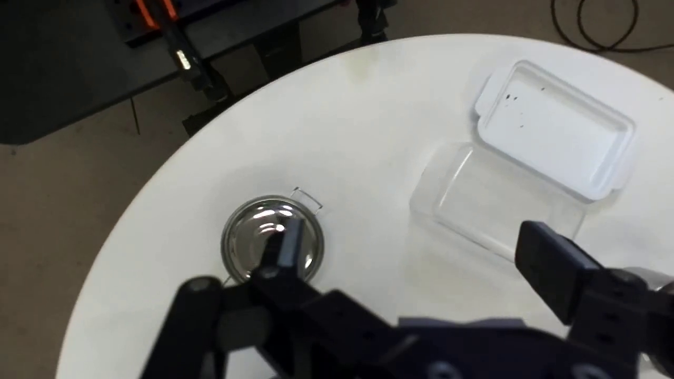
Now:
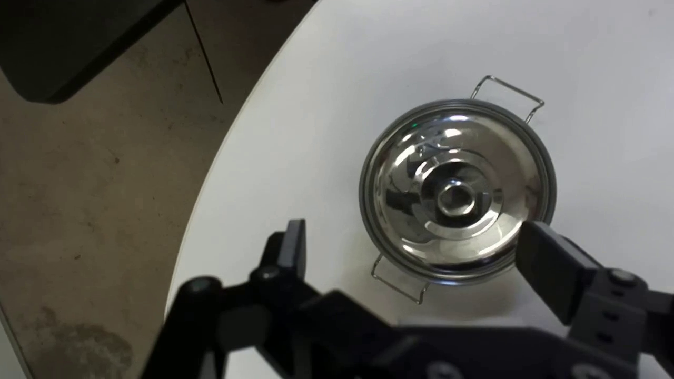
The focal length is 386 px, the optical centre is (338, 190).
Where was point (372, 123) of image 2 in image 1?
[247, 193]
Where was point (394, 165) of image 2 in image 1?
[247, 221]
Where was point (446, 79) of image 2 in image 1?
[293, 175]
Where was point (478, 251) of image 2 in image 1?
hidden
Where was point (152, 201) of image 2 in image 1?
[51, 196]
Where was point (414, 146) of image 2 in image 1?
[261, 214]
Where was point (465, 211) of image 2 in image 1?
hidden
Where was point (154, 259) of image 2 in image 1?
[42, 253]
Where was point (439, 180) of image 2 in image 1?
[271, 236]
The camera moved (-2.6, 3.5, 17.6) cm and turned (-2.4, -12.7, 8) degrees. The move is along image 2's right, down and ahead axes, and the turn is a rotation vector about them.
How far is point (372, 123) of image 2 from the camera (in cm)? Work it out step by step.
Match in image 1: (247, 193)
Lens distortion: small
With the camera's turn undone = (247, 193) rotated by (2.4, 12.7, -8) degrees = (334, 183)
Parallax in y = 183 - 123 = 60 px
Pixels from centre = 183 - 190 = -7 px
Depth = (focal length * move down - pixels from centre * move ahead) / parallax = (386 * 3.5 - (-7) * 17.6) / 60 = (1351 - (-123.2)) / 60 = 1474.2 / 60 = 24.6 cm
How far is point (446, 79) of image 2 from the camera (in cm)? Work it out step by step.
Match in image 1: (293, 175)
Lens distortion: small
With the camera's turn undone = (293, 175) rotated by (2.4, 12.7, -8) degrees = (376, 159)
Parallax in y = 159 - 79 = 80 px
Pixels from centre = 159 - 190 = -31 px
Depth = (focal length * move down - pixels from centre * move ahead) / parallax = (386 * 3.5 - (-31) * 17.6) / 80 = (1351 - (-545.6)) / 80 = 1896.6 / 80 = 23.7 cm
